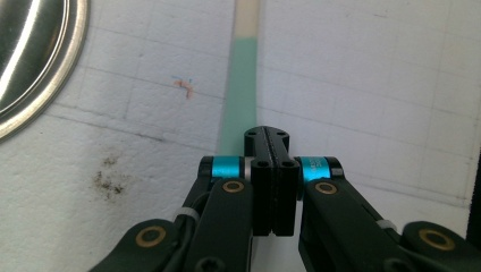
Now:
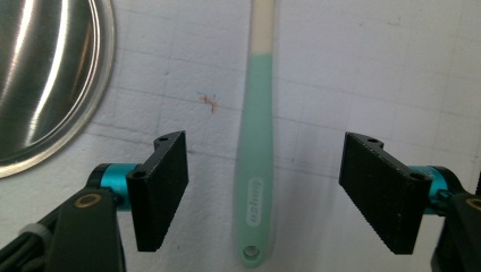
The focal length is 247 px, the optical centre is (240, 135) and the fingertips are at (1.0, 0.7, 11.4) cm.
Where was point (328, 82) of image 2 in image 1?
[313, 71]
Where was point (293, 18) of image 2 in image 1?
[277, 5]
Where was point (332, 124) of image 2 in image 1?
[317, 116]
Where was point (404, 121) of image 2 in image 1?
[393, 117]
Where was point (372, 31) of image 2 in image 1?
[359, 22]
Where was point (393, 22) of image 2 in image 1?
[380, 14]
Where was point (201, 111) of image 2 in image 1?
[175, 96]
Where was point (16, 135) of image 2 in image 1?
out of view
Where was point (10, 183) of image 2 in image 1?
out of view
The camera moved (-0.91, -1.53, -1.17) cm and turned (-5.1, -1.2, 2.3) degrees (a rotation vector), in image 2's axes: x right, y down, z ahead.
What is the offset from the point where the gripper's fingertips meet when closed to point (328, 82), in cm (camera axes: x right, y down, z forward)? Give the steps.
Match in image 1: (313, 71)
Lens distortion: small
With the camera's turn undone = (313, 71) rotated by (5.1, 1.2, -2.3) degrees = (318, 43)
Parallax in y = 43 - 82 = -39 px
Pixels from centre = 43 - 135 = -92 px
Depth = (focal length * move down - pixels from centre * move ahead) / parallax = (247 * (-1.53) - (-92) * (-1.17)) / (-39) = (-377.91 - 107.64) / (-39) = -485.55 / (-39) = 12.5 cm
Right of the camera = (x - centre x) * depth / focal length = (328 - 240) * 12.5 / 247 = 4.5 cm
Down from the camera = (y - centre y) * depth / focal length = (82 - 135) * 12.5 / 247 = -2.7 cm
From the fingertips = (right, down, depth) - fingertips = (4.5, -2.7, 12.5) - (1.0, 0.7, 11.4) = (3.5, -3.4, 1.1) cm
If I closed now, would that point be between the fingertips? no
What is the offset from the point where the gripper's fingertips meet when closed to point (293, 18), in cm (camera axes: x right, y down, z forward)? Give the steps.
Match in image 1: (277, 5)
Lens distortion: small
With the camera's turn undone = (277, 5) rotated by (5.1, 1.2, -2.3) degrees = (278, -27)
Parallax in y = -27 - 18 = -45 px
Pixels from centre = -27 - 135 = -162 px
Depth = (focal length * move down - pixels from centre * move ahead) / parallax = (247 * (-1.53) - (-162) * (-1.17)) / (-45) = (-377.91 - 189.54) / (-45) = -567.45 / (-45) = 12.6 cm
Right of the camera = (x - centre x) * depth / focal length = (293 - 240) * 12.6 / 247 = 2.7 cm
Down from the camera = (y - centre y) * depth / focal length = (18 - 135) * 12.6 / 247 = -6.0 cm
From the fingertips = (right, down, depth) - fingertips = (2.7, -6.0, 12.6) - (1.0, 0.7, 11.4) = (1.7, -6.7, 1.2) cm
If I closed now, would that point be between the fingertips? no
